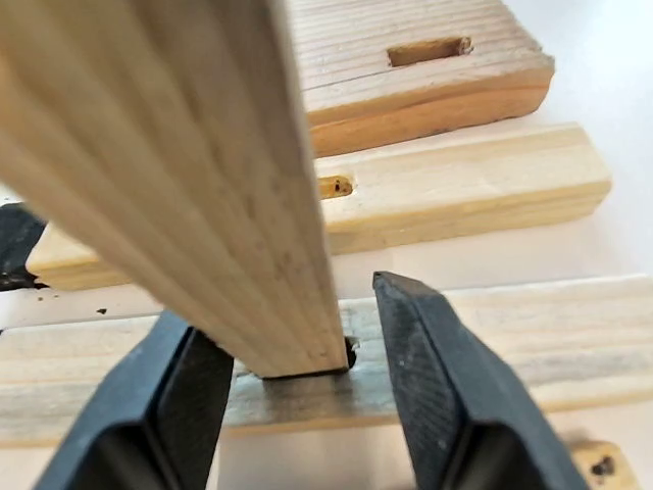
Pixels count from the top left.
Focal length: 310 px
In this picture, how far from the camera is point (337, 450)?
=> From the viewpoint of this photo, point (337, 450) is 9.1 cm away.
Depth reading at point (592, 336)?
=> From the viewpoint of this photo, point (592, 336) is 9.2 cm away.
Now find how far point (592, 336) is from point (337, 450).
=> Taking depth into account, point (337, 450) and point (592, 336) are 8.3 cm apart.
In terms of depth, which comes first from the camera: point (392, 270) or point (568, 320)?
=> Depth-wise, of point (392, 270) and point (568, 320), the nearer is point (568, 320).
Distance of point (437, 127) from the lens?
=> In this image, the depth of point (437, 127) is roughly 14.1 cm.
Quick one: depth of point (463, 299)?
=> Relative to the camera, point (463, 299) sits at a depth of 10.2 cm.
